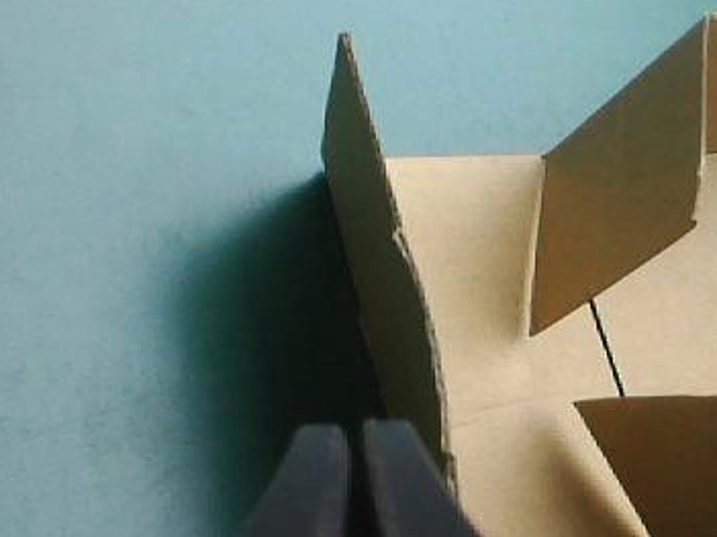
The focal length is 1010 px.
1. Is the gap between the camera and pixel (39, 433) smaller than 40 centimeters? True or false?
True
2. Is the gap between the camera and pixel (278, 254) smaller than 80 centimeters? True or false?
True
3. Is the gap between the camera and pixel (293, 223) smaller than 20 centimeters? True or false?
False
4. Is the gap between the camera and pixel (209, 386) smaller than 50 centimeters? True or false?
True
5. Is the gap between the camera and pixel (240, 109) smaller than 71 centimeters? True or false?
True
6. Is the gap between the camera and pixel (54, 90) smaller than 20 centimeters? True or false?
False
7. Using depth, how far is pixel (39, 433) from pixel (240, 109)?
13.8 centimeters
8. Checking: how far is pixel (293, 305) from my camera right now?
35.1 centimeters
